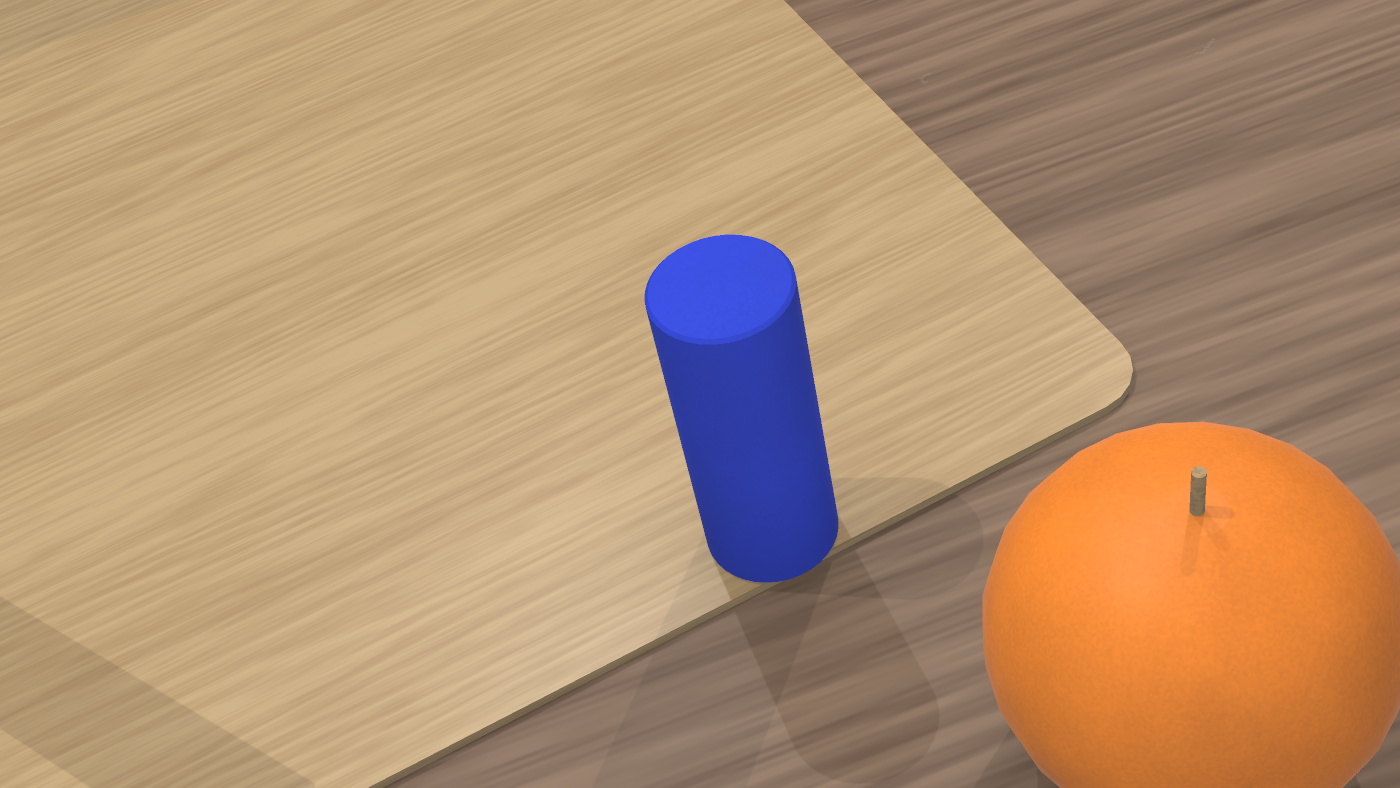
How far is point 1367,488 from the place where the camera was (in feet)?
1.31

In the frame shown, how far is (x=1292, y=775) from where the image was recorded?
1.031ft

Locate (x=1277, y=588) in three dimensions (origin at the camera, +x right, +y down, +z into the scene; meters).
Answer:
(0.094, 0.032, 0.310)

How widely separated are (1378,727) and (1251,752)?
0.03 metres

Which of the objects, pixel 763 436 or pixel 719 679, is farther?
pixel 719 679

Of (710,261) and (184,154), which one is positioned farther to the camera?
(184,154)

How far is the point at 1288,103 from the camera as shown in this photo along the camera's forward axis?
0.48m

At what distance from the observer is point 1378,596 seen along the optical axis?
317 mm

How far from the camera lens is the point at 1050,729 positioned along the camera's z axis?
1.070 ft

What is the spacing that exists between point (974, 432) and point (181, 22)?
0.29 meters

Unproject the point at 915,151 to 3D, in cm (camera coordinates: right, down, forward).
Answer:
(5.5, -6.2, 48.8)

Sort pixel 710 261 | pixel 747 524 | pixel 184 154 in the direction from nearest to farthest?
pixel 710 261
pixel 747 524
pixel 184 154

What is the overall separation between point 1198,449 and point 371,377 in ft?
0.70

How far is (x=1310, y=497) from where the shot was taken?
322 millimetres

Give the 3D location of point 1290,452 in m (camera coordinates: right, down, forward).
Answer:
(0.103, 0.010, 0.333)

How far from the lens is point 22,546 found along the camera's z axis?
1.466ft

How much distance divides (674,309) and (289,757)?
0.13 meters

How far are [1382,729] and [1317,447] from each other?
0.10 metres

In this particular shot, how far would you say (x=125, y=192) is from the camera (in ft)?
1.74

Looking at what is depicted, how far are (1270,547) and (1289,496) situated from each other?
12mm

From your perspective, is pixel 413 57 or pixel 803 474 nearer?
pixel 803 474

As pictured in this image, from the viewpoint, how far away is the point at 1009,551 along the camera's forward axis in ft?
1.11

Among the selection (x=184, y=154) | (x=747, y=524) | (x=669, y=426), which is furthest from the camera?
(x=184, y=154)
